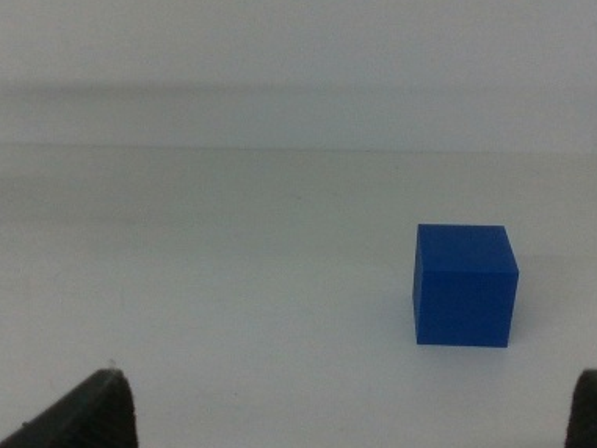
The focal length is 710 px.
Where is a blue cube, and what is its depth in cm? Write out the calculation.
Location: (466, 284)
Endpoints: (464, 344), (468, 224)
Size in the image = sqrt((468 - 464)**2 + (344 - 224)**2) = 120 px
Physical size ~ 6.7 cm
Depth = focal length * physical size / size in the image = 710 * 6.7 / 120 = 39.6 cm
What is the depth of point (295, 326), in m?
0.414
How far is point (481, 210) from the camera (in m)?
0.542
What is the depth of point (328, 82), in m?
0.615
